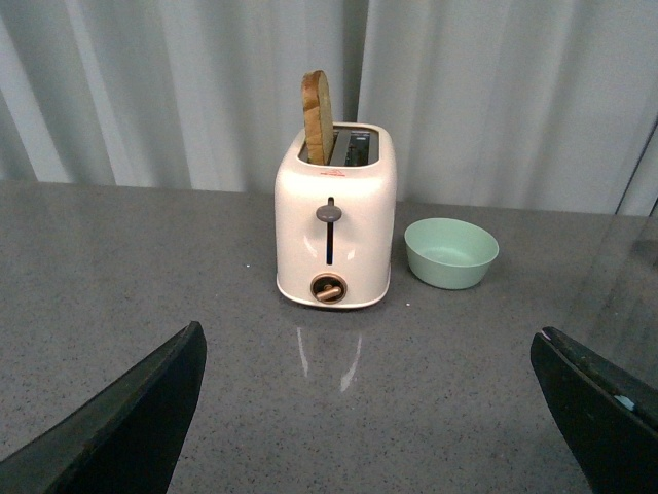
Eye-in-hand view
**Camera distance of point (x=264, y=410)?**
0.36 m

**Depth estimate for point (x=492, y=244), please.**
0.53 m

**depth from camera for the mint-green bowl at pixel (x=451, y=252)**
0.58 m

